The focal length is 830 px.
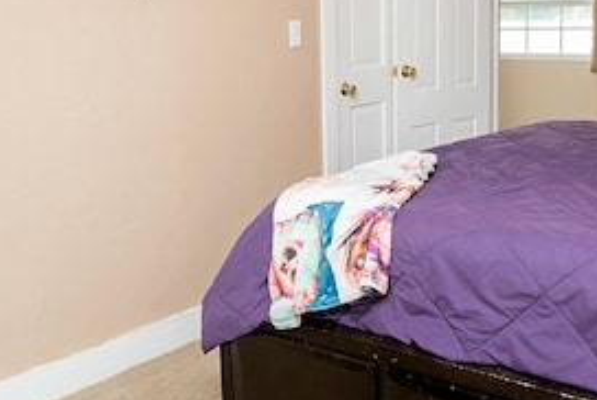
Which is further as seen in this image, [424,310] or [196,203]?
[196,203]

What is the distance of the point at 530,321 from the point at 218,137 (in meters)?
1.92

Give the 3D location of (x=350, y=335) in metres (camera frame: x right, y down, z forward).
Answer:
(0.13, 0.33, 2.07)

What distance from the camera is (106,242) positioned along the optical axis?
307 cm

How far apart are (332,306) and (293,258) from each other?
16cm

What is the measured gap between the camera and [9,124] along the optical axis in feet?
8.95

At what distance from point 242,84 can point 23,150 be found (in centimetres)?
100

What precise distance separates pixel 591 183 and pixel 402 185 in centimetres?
52

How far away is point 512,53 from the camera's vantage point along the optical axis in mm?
7047

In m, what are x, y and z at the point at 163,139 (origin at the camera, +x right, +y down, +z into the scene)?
(-0.50, -0.23, 3.19)

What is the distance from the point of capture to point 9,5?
8.78 feet

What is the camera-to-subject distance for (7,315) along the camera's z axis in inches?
111

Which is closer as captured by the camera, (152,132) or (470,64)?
(152,132)

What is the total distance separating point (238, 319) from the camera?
223 cm

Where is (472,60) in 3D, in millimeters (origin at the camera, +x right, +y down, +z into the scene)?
(959, -766, 4481)

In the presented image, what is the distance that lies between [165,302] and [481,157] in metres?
1.40

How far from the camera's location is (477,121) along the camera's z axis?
4589mm

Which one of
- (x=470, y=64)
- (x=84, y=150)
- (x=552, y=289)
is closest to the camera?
(x=552, y=289)

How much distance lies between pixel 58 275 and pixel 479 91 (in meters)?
2.59

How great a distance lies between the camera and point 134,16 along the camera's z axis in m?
3.03

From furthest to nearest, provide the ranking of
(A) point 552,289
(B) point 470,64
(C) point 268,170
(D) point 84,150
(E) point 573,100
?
(E) point 573,100 > (B) point 470,64 > (C) point 268,170 > (D) point 84,150 > (A) point 552,289

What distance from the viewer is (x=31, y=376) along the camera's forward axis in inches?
114

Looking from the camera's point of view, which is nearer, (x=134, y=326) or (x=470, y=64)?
(x=134, y=326)
